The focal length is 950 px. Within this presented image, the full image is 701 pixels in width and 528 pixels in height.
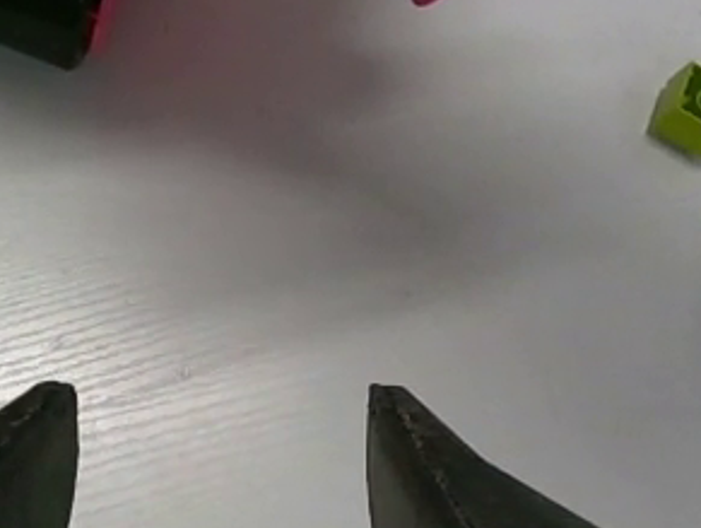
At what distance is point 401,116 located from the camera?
43.2 cm

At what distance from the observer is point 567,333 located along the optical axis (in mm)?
420

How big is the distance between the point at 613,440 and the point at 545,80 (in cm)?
17.3

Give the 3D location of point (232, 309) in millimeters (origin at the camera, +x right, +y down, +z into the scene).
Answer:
(-47, 18, 372)

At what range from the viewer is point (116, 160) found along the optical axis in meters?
0.38

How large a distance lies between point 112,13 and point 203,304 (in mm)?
120

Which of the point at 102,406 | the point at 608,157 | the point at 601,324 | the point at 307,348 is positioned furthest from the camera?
the point at 608,157

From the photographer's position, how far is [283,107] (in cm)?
41.2

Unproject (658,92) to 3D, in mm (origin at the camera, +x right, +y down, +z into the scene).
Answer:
(152, -84, 490)

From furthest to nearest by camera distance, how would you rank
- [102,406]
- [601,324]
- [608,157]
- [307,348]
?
[608,157], [601,324], [307,348], [102,406]

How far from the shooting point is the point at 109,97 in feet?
1.27

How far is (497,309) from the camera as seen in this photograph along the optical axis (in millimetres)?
413

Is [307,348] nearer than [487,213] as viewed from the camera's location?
Yes

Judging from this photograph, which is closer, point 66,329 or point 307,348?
point 66,329

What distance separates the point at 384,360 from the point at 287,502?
71 millimetres

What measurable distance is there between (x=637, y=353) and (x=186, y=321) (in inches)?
7.90

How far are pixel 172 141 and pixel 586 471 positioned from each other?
21.9 cm

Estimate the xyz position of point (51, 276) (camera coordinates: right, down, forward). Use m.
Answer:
(-0.114, 0.005, 0.351)

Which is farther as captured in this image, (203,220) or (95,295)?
(203,220)

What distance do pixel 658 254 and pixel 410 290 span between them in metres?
0.13

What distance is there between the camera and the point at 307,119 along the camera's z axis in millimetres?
415

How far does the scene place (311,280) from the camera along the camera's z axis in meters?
0.39

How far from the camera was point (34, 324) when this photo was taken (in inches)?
13.47
